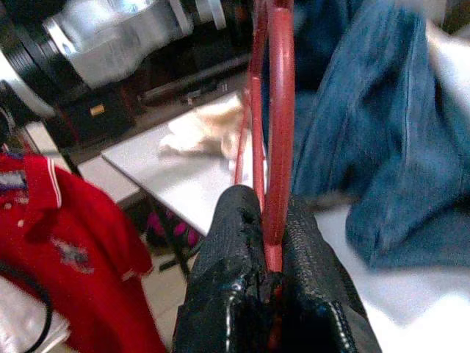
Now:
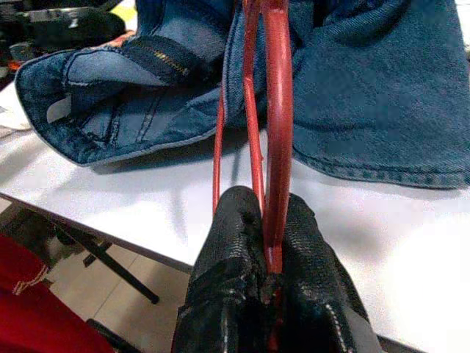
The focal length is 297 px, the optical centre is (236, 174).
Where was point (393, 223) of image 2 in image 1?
out of view
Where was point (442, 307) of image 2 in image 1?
out of view
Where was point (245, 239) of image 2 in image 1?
on the gripper
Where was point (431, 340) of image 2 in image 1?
out of view
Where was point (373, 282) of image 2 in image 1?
out of view
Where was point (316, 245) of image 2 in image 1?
on the gripper
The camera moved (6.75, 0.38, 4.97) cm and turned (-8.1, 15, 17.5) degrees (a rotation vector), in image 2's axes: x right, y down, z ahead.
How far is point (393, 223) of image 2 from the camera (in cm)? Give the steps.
Same point in image 1: out of view, so can't triangulate
Depth by eye: about 14.9 cm
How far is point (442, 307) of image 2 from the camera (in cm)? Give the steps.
Same point in image 1: out of view, so can't triangulate
Depth by eye: about 12.0 cm
